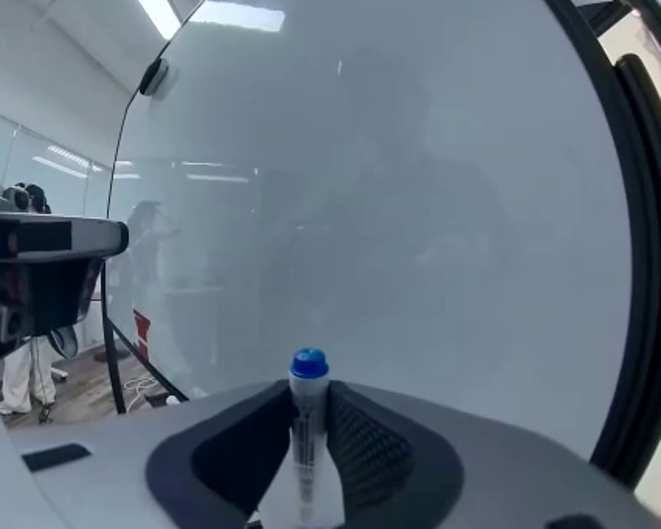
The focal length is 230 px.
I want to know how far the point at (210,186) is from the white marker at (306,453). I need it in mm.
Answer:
approximately 268 mm
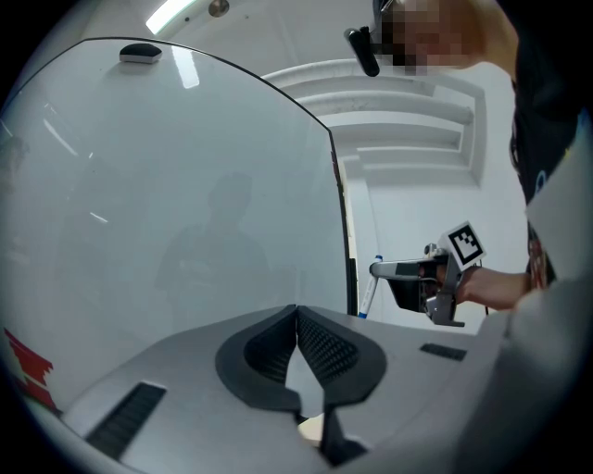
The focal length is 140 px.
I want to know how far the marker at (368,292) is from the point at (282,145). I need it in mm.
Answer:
approximately 370 mm
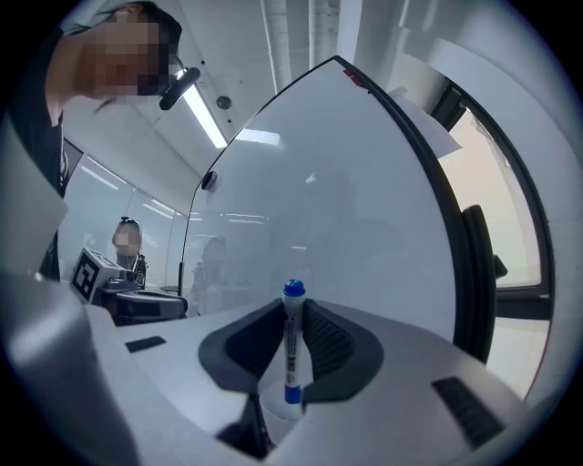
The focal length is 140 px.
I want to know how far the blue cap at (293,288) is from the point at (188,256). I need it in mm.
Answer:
approximately 843 mm
